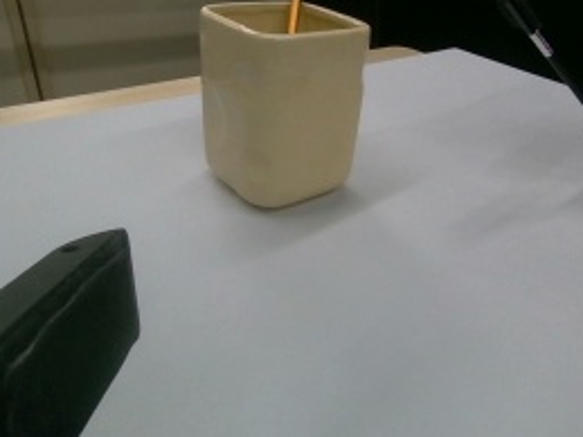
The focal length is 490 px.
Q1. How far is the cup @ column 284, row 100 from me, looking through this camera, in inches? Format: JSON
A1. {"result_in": 10}

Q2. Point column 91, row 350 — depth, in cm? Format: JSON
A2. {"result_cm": 7}

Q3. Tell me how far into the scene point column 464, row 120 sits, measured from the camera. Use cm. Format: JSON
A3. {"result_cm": 47}

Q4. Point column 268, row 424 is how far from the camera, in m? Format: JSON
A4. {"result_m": 0.19}

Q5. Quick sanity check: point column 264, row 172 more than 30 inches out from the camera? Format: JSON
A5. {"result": false}

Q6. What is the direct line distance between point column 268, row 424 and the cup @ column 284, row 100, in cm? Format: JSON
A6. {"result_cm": 16}

